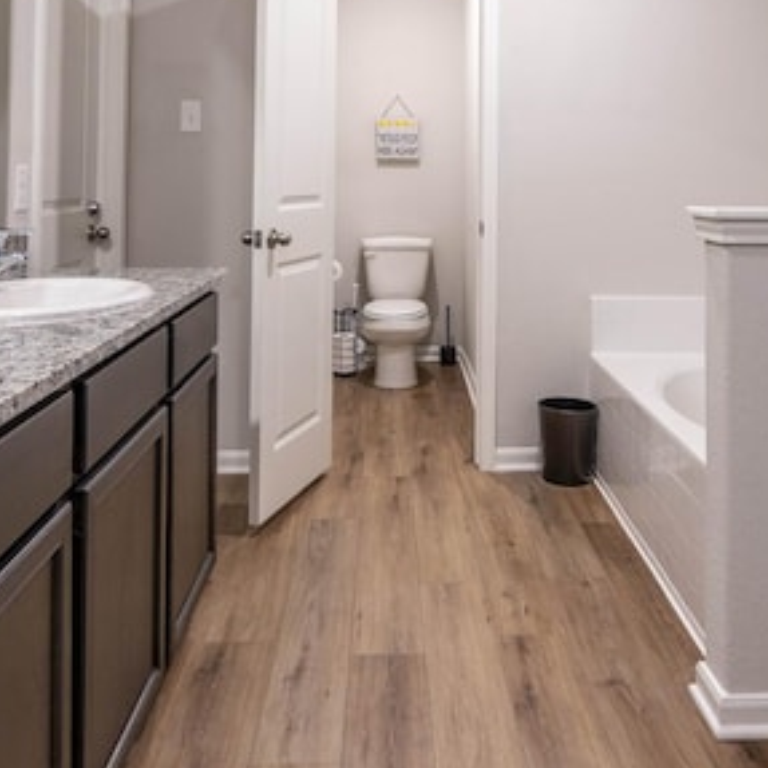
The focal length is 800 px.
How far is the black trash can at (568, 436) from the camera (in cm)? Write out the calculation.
Endpoints: (568, 397), (568, 487)
True span ≈ 32.9 cm
Span in pixels = 487 - 397 = 90 px
Distance = focal length · true span / span in pixels = 800 · 32.9 / 90 = 292.4 cm
